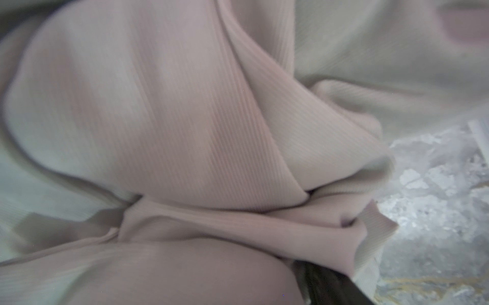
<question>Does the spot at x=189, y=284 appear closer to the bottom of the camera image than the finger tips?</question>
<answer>yes</answer>
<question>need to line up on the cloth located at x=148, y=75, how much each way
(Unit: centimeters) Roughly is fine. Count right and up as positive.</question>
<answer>(-3, 8)</answer>
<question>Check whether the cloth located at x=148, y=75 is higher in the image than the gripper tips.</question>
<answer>yes</answer>
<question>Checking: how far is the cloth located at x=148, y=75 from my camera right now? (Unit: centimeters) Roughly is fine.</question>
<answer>6</answer>
